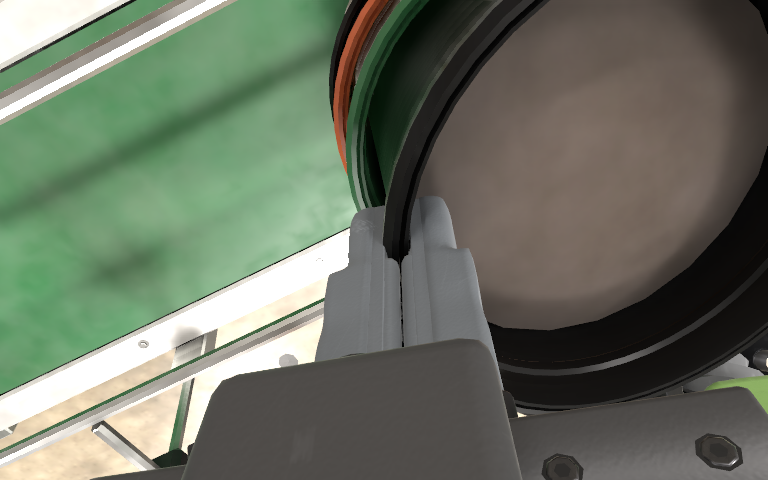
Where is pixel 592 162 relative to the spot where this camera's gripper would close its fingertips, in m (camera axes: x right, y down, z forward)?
(0.057, -0.024, 0.002)

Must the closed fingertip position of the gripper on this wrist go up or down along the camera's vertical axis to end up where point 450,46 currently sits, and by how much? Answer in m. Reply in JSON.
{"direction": "up", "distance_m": 0.049}

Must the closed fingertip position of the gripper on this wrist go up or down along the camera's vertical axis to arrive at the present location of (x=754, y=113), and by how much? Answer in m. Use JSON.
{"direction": "up", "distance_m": 0.041}

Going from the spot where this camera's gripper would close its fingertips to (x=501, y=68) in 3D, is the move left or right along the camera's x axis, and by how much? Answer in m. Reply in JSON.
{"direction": "right", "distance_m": 0.025}

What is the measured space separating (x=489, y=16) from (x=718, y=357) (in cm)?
14.6

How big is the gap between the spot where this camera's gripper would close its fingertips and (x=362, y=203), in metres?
0.04

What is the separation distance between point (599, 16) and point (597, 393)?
0.399 ft

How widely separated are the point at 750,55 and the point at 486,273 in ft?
0.34

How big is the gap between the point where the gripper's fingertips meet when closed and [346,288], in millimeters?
42

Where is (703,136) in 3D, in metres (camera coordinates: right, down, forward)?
(0.100, -0.032, 0.165)

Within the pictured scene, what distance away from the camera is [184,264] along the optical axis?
472 mm

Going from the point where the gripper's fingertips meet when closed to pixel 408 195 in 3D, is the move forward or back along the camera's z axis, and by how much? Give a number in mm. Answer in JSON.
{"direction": "back", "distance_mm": 33}

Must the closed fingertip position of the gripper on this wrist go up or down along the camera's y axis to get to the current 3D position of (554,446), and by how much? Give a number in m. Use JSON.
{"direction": "down", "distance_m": 0.026}

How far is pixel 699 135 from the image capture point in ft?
0.54

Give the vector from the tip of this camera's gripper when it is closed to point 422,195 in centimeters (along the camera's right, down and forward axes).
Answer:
(0.5, -1.4, 0.2)

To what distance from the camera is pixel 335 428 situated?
0.161ft

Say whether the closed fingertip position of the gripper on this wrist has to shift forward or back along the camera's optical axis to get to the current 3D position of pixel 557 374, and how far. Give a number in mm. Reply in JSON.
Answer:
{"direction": "forward", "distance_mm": 30}

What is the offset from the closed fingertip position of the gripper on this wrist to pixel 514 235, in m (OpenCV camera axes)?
(0.035, -0.002, 0.011)

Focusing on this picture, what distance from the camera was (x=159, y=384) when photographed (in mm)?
347

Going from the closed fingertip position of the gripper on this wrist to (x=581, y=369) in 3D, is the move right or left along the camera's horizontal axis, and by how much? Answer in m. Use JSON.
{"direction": "right", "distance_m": 0.065}
